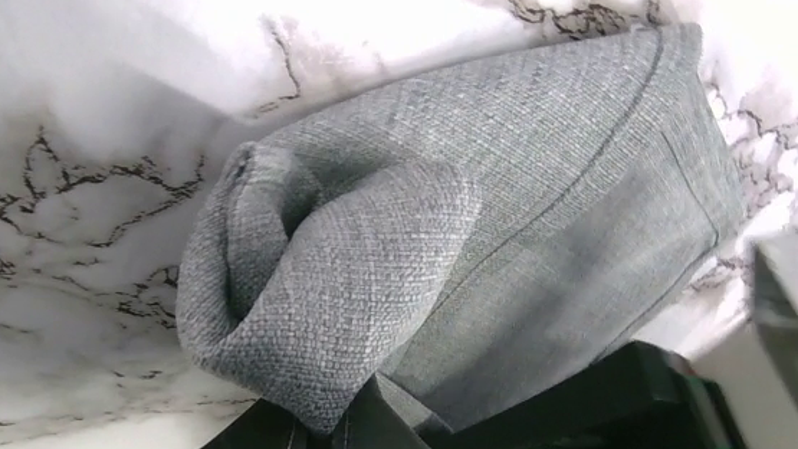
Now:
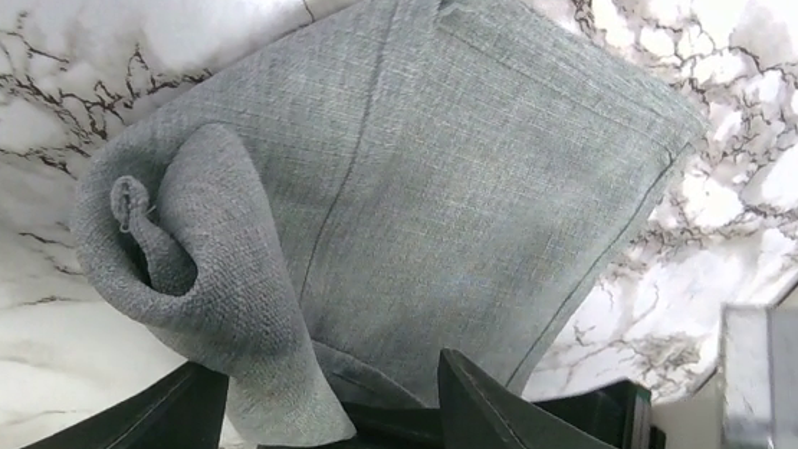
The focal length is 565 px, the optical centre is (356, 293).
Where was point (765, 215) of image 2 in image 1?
[733, 267]
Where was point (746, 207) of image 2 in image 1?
[719, 262]
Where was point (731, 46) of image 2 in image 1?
[740, 110]
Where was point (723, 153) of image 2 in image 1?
hidden
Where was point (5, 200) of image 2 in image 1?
out of view
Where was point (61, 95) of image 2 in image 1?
out of view
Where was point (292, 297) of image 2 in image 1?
moved
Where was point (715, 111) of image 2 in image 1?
hidden
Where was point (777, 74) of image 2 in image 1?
[773, 136]
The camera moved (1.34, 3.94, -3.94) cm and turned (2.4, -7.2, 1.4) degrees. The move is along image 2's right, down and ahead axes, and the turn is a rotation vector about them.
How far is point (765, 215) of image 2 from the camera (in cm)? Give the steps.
Match in image 1: (733, 267)
Lens distortion: small
With the camera's turn undone = (733, 267) rotated by (-2.4, 7.2, -1.4) degrees = (844, 278)
Parallax in x = 844 - 765 = 79 px
Pixels from centre = 844 - 356 = 488 px
Depth = (focal length * move right - pixels from centre * move ahead) / parallax = (565 * 1.34 - 488 * (-3.94)) / 79 = (757.1 - (-1922.72)) / 79 = 2679.82 / 79 = 33.9 cm
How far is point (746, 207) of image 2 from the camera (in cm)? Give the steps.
Match in image 1: (719, 262)
Lens distortion: small
With the camera's turn undone = (719, 262) rotated by (-2.4, 7.2, -1.4) degrees = (827, 273)
Parallax in x = 827 - 746 = 81 px
Pixels from centre = 827 - 356 = 471 px
Depth = (focal length * move right - pixels from centre * move ahead) / parallax = (565 * 1.34 - 471 * (-3.94)) / 81 = (757.1 - (-1855.74)) / 81 = 2612.84 / 81 = 32.3 cm
